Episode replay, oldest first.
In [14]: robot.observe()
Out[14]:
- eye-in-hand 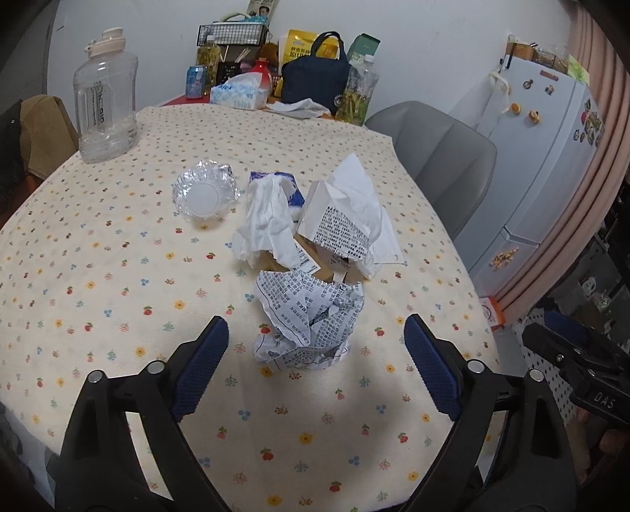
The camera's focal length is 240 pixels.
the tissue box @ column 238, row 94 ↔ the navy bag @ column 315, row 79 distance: 250 millimetres
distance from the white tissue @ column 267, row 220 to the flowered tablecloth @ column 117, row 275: 139 millimetres
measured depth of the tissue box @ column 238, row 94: 492 millimetres
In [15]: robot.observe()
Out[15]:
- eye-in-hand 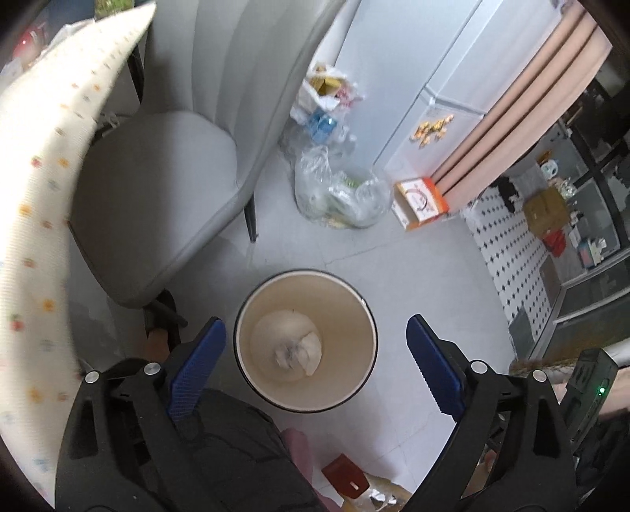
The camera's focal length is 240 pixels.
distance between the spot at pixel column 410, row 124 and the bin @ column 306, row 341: 743 millimetres
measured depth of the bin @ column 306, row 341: 577 millimetres
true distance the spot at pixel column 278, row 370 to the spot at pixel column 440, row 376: 533 millimetres
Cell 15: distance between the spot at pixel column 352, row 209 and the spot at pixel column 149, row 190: 630 millimetres
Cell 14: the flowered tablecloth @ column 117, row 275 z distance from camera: 151 millimetres
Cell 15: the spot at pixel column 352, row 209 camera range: 815 millimetres
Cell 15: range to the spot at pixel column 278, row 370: 530 millimetres
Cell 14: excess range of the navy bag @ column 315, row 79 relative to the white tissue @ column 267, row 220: 441 millimetres
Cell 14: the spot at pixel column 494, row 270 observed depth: 1018 millimetres
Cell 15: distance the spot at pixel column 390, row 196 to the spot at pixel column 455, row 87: 446 millimetres
